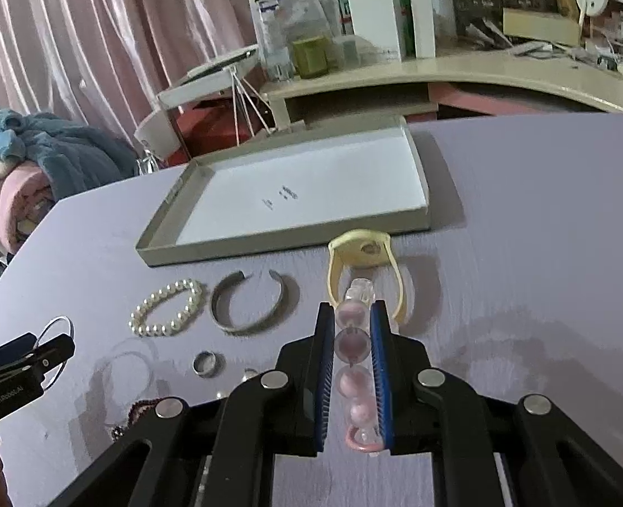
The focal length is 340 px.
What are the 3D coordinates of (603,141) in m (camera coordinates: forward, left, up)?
(0.298, -0.362, 0.134)

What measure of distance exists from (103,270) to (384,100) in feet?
2.240

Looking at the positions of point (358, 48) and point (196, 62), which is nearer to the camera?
point (358, 48)

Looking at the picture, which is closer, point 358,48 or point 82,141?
point 358,48

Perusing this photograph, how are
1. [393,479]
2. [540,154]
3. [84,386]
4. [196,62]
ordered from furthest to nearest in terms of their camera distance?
[196,62], [540,154], [84,386], [393,479]

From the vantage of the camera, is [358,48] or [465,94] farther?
[358,48]

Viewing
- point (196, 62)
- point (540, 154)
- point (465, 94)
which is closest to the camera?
point (540, 154)

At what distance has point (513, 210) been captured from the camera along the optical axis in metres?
0.267

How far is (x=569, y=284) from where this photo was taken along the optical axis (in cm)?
20.1

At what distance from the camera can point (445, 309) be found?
0.732 feet

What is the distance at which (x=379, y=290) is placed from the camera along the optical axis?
25.0 centimetres

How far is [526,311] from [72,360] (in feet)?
1.330

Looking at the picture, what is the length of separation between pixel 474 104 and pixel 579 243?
1.705 ft

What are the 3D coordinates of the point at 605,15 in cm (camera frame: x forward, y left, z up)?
(47.7, -75.0, 61.1)

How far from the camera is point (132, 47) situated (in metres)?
0.875

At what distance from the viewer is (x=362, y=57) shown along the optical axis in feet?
2.354

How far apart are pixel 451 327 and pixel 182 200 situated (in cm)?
34.8

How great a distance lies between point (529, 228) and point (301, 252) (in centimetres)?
20.0

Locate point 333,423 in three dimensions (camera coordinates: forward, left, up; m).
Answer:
(0.188, -0.011, -0.102)

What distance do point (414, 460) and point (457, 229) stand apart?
189mm

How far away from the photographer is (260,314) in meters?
0.266

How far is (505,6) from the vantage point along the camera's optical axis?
66.9cm

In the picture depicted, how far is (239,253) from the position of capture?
1.034ft
